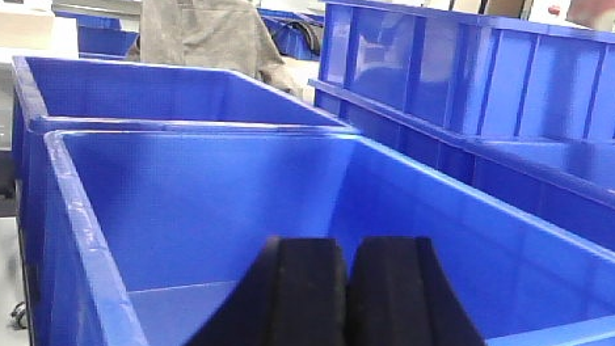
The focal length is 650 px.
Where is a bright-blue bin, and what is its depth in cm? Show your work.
Pixel: (474, 74)
Edge pixels: (474, 134), (489, 17)
Size in pixels = √((489 - 474)² + (134 - 17)²) = 118 px
True size ≈ 15.3 cm
Depth = focal length · true size / size in pixels = 650 · 15.3 / 118 = 84.3 cm
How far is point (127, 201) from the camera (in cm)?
62.5
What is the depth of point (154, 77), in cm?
100.6
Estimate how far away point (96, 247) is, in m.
0.34
